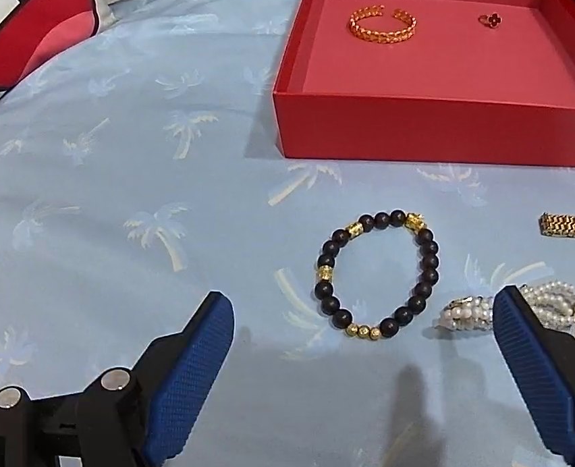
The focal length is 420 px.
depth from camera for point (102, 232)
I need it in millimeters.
221 millimeters
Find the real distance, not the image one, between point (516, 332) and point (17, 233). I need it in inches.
10.6 inches
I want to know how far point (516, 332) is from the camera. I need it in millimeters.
92 millimeters
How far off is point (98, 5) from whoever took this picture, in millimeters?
422 millimeters
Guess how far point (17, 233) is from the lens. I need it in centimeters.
22.6 centimeters
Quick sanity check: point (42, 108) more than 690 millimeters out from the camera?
no
